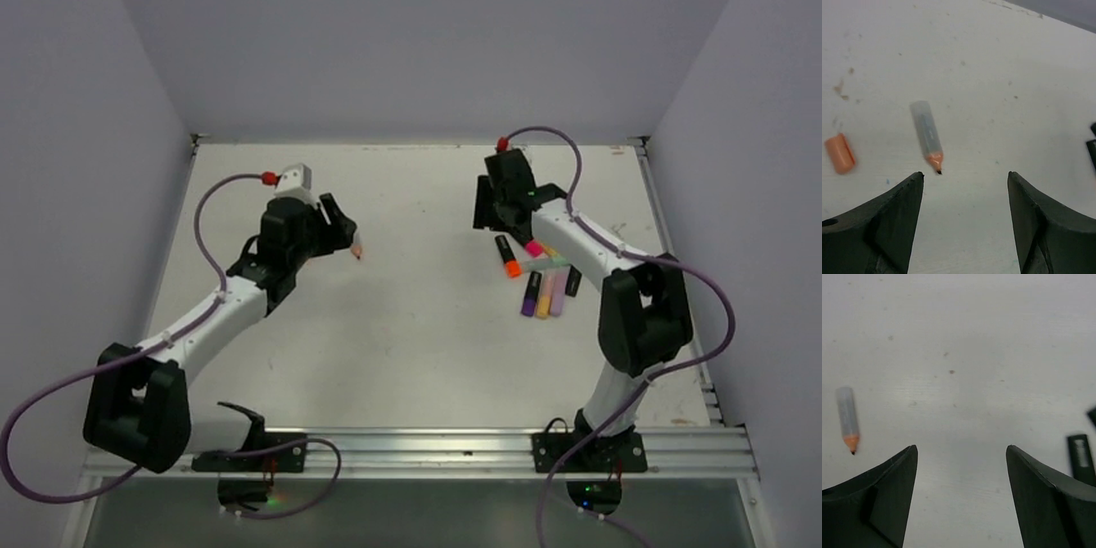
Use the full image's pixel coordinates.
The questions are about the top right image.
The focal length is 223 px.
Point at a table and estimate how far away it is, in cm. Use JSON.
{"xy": [1023, 57], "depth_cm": 42.2}
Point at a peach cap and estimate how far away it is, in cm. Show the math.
Pixel: (840, 153)
Edges: (833, 137), (848, 171)
Apparent size = sqrt((848 - 833)^2 + (171 - 137)^2) = 37 px
Real size ≈ 4.2 cm
Depth = focal length * real size / apparent size = 223 * 4.2 / 37 = 25.3 cm
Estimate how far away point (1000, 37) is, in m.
0.409
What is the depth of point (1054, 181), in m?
0.384
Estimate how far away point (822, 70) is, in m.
0.271
